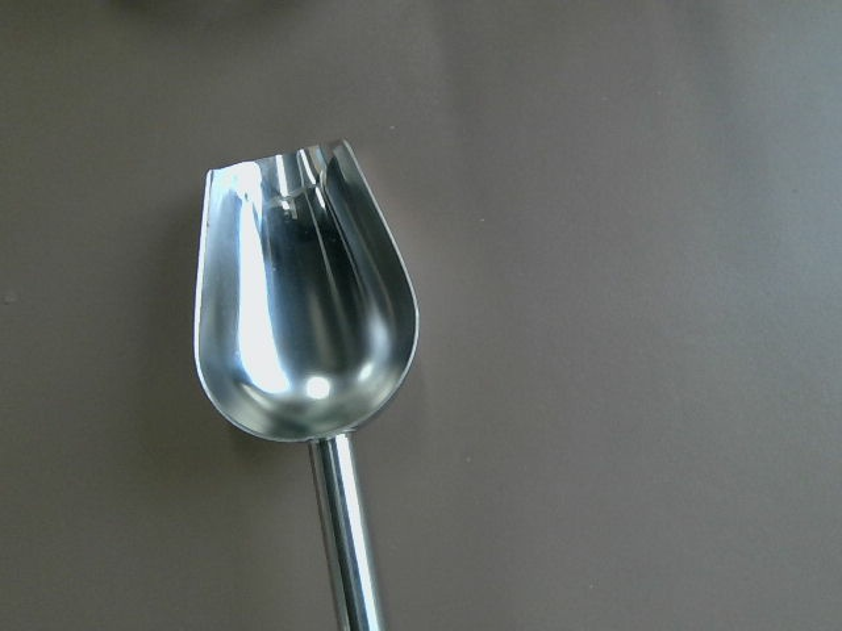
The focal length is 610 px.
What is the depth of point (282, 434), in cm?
26.5
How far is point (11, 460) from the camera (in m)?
0.305
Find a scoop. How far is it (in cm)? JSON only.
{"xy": [305, 341], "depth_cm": 28.2}
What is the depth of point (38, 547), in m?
0.299
